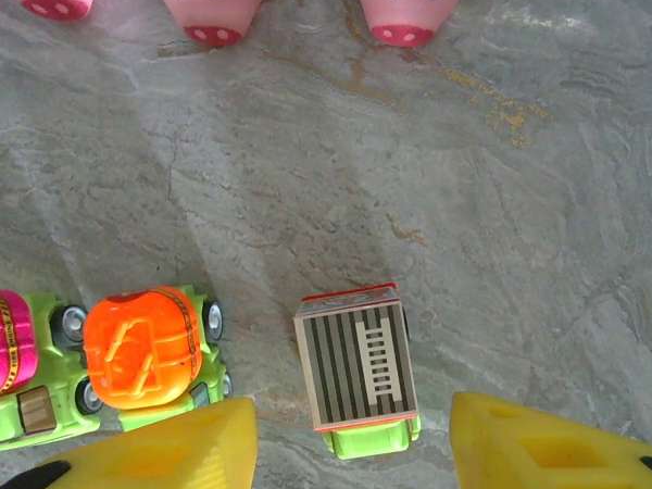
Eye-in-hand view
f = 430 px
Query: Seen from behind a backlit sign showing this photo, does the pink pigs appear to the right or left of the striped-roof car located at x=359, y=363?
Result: right
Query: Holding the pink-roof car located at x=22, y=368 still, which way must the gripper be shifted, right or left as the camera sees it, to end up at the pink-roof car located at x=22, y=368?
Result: left
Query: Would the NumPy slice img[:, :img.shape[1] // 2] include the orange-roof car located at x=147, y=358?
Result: yes
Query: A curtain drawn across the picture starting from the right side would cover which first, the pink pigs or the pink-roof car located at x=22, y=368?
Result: the pink pigs
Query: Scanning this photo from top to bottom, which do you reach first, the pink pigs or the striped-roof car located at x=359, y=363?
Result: the pink pigs
